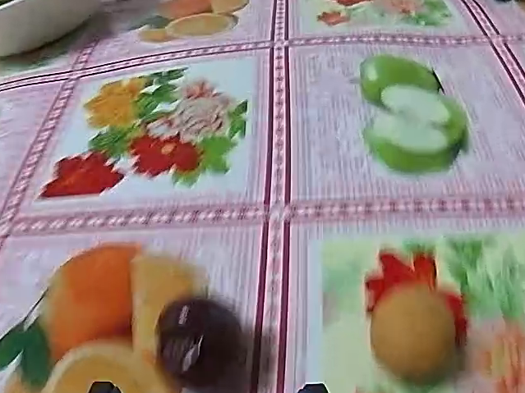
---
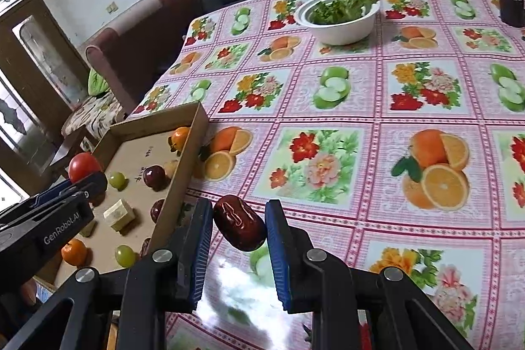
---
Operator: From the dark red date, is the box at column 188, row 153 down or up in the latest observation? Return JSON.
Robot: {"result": "up"}
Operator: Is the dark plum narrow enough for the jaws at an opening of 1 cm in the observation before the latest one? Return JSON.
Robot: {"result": false}
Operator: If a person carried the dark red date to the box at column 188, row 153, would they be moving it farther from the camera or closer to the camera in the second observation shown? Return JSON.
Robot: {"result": "farther"}
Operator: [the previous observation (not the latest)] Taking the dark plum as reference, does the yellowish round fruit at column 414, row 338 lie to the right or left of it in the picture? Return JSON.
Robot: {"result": "right"}
